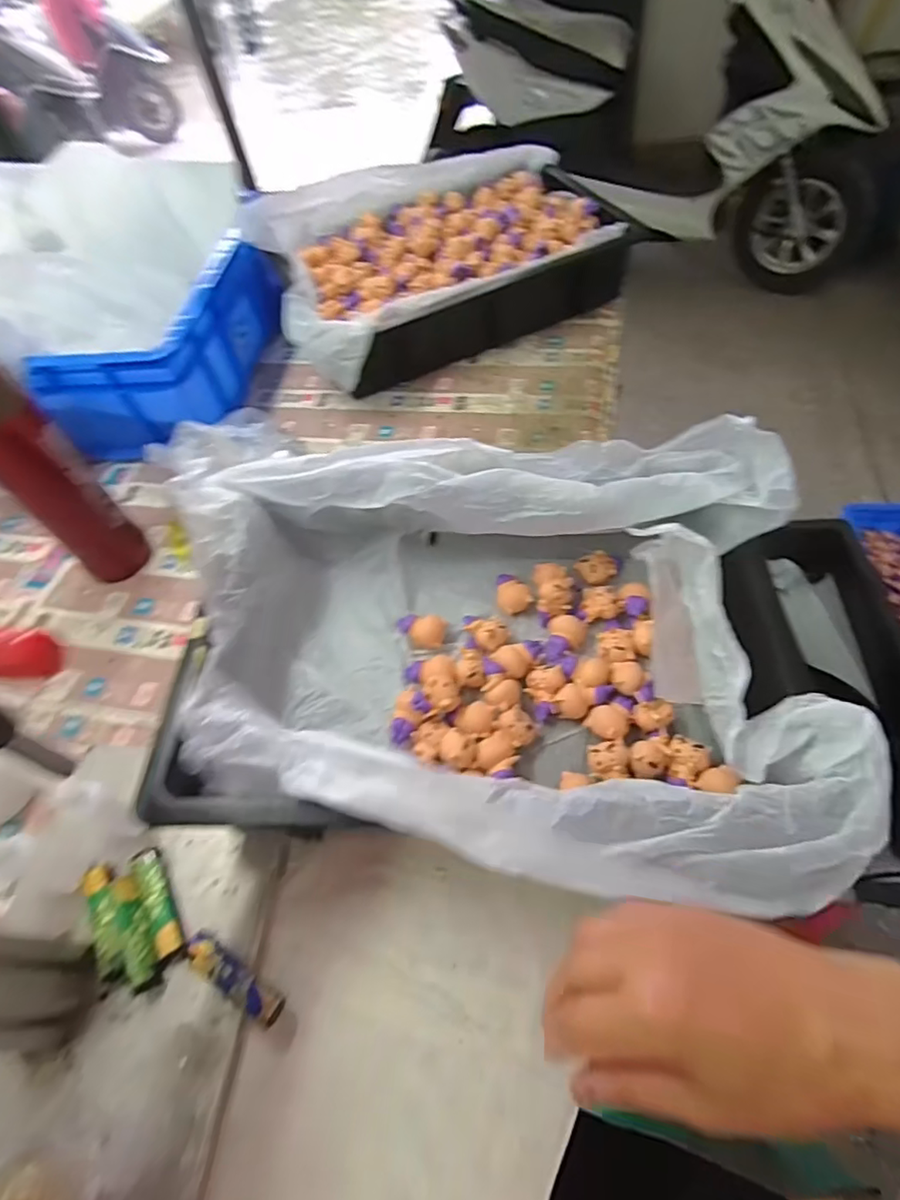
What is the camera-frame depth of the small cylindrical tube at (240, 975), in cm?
38.7
